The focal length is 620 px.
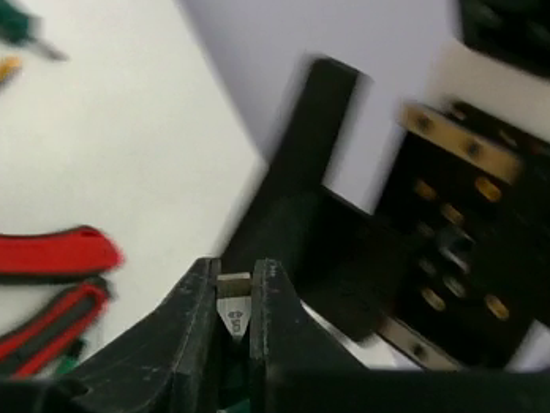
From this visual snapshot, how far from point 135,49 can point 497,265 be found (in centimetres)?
50.5

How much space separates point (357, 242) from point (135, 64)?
44.9cm

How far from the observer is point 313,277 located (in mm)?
241

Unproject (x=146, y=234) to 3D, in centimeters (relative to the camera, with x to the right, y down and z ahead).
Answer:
(-11.1, 2.4, 53.0)

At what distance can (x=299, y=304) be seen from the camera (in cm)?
11.1

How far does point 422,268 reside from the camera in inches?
8.68

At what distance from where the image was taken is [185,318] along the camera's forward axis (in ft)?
0.34

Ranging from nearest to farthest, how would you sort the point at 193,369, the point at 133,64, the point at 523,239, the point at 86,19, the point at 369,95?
the point at 193,369 < the point at 523,239 < the point at 86,19 < the point at 133,64 < the point at 369,95

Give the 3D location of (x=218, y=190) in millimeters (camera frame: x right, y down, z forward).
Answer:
(-60, -17, 657)

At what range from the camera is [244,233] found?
0.676 feet

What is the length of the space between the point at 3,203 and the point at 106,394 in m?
0.38

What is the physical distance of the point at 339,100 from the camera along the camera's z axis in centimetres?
20.7

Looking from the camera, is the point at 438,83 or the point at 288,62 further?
the point at 288,62

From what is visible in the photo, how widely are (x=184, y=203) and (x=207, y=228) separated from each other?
0.04 meters

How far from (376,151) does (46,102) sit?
1.333ft

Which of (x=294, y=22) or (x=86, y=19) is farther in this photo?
(x=294, y=22)

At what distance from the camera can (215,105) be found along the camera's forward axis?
28.48 inches

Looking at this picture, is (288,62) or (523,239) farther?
(288,62)

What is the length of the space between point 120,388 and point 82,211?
0.42m

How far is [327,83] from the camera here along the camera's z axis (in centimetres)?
21.0

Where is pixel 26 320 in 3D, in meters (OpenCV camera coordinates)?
(-0.156, 0.072, 0.383)

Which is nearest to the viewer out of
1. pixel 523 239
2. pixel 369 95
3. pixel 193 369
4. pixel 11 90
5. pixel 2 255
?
pixel 193 369

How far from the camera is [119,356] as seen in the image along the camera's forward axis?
87 mm
